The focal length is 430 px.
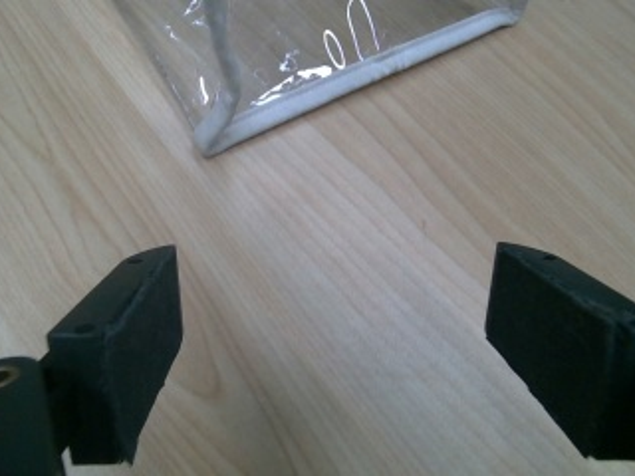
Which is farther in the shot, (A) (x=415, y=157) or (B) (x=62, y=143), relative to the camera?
(A) (x=415, y=157)

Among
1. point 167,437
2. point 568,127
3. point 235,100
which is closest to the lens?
point 167,437

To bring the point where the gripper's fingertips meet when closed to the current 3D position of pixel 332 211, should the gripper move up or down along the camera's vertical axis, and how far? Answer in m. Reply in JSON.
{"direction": "up", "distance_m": 0.019}

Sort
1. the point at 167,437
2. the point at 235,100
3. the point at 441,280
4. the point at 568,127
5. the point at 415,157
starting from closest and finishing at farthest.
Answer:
the point at 167,437, the point at 235,100, the point at 441,280, the point at 415,157, the point at 568,127

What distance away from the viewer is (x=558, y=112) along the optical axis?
227mm

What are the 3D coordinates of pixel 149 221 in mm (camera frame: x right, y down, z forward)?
(-61, -6, 152)

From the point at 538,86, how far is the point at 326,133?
12.6 cm

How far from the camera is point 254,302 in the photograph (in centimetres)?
15.0

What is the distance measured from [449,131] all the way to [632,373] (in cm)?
15.5

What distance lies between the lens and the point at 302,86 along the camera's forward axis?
0.609 ft

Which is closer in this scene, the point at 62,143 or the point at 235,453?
the point at 235,453

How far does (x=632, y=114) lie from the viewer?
0.788 feet

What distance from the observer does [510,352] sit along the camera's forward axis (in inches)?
3.64

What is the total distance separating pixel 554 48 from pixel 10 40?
0.273m

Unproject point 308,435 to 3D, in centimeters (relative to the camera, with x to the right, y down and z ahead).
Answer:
(-0.3, 6.3, 13.7)

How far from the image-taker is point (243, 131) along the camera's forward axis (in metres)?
0.171

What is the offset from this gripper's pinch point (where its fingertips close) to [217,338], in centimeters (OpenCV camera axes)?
(-3.7, 2.5, 2.9)

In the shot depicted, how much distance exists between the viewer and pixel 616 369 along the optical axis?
0.221ft

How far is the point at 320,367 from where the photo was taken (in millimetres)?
146

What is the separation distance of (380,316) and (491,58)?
0.160 m

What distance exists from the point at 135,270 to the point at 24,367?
27 mm

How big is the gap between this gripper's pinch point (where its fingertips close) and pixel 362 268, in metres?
0.054

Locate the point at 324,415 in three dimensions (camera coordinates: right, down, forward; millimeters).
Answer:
(2, 58, 140)

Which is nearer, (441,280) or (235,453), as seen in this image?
(235,453)

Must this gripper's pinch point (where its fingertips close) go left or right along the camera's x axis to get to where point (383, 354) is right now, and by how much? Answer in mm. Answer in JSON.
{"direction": "right", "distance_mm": 20}

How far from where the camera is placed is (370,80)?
19.7 centimetres

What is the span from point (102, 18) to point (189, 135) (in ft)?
0.235
